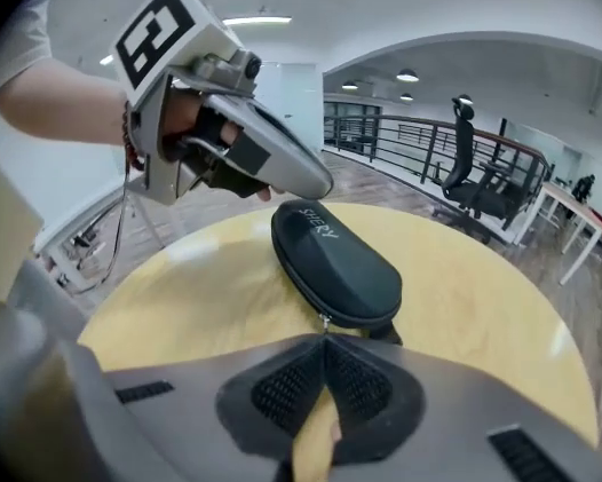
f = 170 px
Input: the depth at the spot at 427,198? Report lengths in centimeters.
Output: About 187.7 cm.
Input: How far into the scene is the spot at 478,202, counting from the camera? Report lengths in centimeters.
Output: 90.9 cm.
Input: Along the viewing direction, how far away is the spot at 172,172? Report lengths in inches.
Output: It's 4.5 in away.
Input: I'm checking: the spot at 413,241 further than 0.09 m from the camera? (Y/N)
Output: Y.
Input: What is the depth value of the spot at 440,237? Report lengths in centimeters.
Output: The spot at 440,237 sits about 20.0 cm away.
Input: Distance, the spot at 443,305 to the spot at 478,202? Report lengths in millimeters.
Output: It comes to 1503 mm.
